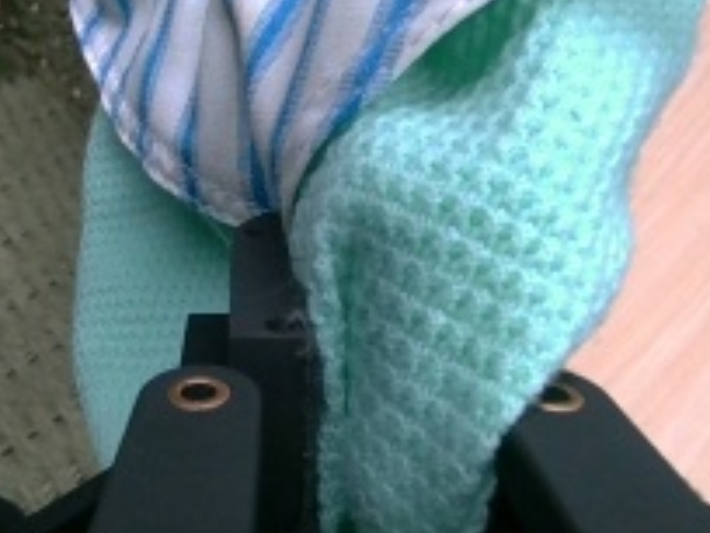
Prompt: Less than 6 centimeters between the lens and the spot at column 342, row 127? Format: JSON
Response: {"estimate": false}

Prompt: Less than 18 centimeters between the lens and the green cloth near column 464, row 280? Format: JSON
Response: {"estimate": true}

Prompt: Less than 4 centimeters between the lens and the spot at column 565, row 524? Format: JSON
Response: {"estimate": false}

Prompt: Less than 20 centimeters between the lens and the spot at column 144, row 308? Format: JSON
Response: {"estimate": true}

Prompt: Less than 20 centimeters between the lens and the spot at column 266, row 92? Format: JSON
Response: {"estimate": true}

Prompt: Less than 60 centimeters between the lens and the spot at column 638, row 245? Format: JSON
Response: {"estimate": true}

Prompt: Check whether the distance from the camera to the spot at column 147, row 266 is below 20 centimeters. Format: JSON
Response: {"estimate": true}

